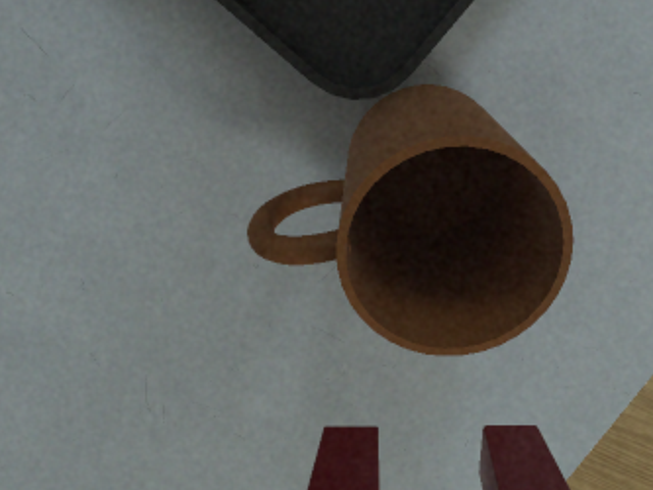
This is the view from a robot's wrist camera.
(1) Need the closer of the spot at pixel x=520, y=383 and the spot at pixel x=57, y=73 to the camera.
Solution: Pretty sure it's the spot at pixel x=57, y=73.
(2) At what distance from the camera does the mug at x=434, y=226 appear?
Solution: It's roughly 29.8 cm from the lens.
(3) distance from camera to the spot at pixel x=100, y=363?
Solution: Somewhere near 34.4 cm.
(4) Find the depth of the spot at pixel x=114, y=259.
Solution: Looks like 32.0 cm.
(5) Distance from the spot at pixel x=100, y=363 to the mug at x=434, y=226?
Solution: 19.4 cm
(6) Could you estimate how far the spot at pixel x=79, y=97 is from the camera?
Solution: Somewhere near 29.2 cm.
(7) Say how far the spot at pixel x=520, y=383 is from the spot at pixel x=57, y=73.
Solution: roughly 27.5 cm
